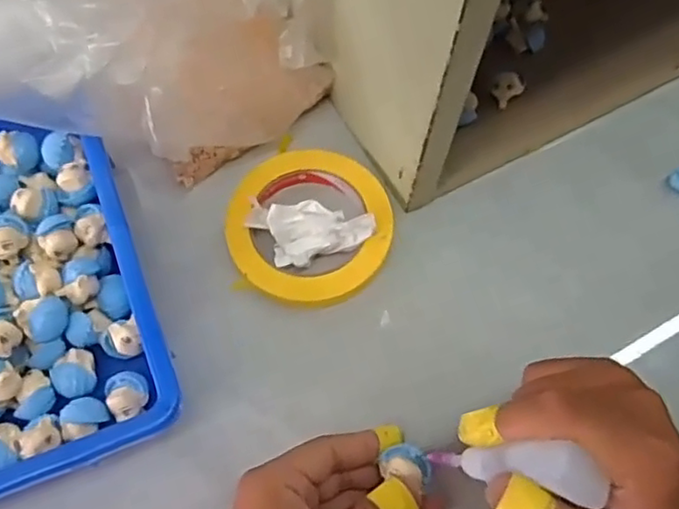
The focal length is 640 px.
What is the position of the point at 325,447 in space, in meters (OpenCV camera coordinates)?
(-0.007, 0.104, 0.347)

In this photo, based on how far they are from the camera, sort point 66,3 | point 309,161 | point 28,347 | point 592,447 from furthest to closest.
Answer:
point 309,161 > point 28,347 > point 66,3 > point 592,447

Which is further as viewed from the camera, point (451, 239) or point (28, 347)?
point (451, 239)

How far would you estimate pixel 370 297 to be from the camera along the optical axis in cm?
46.2

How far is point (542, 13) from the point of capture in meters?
0.49

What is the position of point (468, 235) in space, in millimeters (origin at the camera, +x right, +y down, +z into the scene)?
(88, -13, 446)

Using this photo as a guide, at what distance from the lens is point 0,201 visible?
408mm

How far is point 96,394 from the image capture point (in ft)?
1.25

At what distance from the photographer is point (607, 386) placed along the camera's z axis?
11.79 inches

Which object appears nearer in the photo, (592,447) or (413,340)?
(592,447)

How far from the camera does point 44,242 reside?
392mm

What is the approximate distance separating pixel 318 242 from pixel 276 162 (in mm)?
67

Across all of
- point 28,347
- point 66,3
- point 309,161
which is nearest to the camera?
point 66,3

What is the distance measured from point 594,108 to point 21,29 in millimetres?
386

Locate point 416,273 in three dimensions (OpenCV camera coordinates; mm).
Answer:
(54, 13, 457)

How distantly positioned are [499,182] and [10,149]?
33.1 cm

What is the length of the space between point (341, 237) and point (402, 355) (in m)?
0.10

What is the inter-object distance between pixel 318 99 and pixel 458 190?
0.12 meters

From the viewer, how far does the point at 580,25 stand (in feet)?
1.62

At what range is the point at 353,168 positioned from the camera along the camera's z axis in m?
0.44

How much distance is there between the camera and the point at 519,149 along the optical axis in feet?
1.52

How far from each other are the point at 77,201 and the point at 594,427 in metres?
0.33
